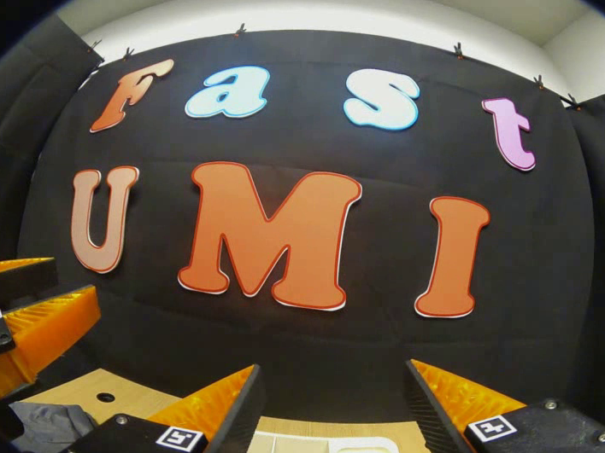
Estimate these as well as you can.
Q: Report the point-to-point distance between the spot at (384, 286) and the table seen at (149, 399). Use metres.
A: Looks like 0.712 m.
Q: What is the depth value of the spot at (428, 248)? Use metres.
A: Close to 0.539 m.
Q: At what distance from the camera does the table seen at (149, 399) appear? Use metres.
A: Estimated at 0.520 m.
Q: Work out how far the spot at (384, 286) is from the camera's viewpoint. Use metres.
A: Somewhere near 0.537 m.
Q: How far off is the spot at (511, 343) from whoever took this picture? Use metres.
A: That's 0.498 m.
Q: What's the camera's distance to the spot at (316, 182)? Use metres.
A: The depth is 0.563 m.
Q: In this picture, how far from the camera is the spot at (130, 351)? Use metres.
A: It's 0.578 m away.
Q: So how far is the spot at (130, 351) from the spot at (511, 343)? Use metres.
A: ~1.036 m
